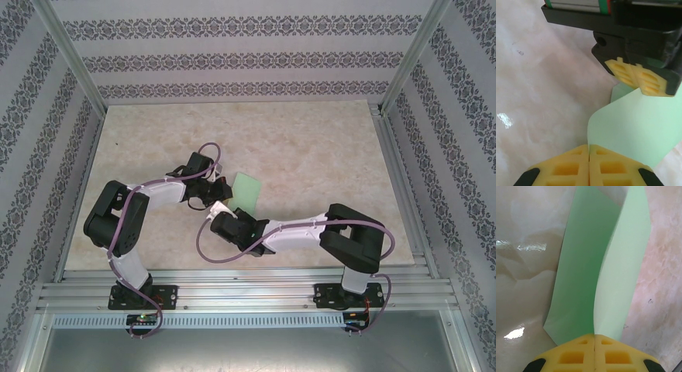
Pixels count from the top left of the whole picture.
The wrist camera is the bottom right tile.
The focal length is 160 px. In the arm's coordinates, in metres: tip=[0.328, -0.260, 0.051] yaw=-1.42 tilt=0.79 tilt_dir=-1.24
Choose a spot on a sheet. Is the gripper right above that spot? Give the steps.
Sheet: pixel (588, 266)
Spot straight below the gripper: (569, 324)
Offset right in the picture ~ 0.019 m
Offset up in the picture ~ 0.039 m
Picture right, in the arm's axes = (cos(yaw), sin(yaw)) = (cos(-1.42), sin(-1.42)) = (0.150, -0.989)
Picture up, in the arm's axes = (-sin(yaw), cos(yaw)) = (0.989, 0.150)
Move = offset right * picture right + offset up * picture up = 0.019 * (0.150, -0.989) + 0.039 * (0.989, 0.150) = (0.041, -0.013) m
New position = tip + move = (0.328, -0.260) + (0.041, -0.013) = (0.369, -0.273) m
Length of the move = sqrt(0.041**2 + (-0.013)**2) = 0.043 m
Lined up (within 0.02 m)? 0.043 >= 0.02, so no
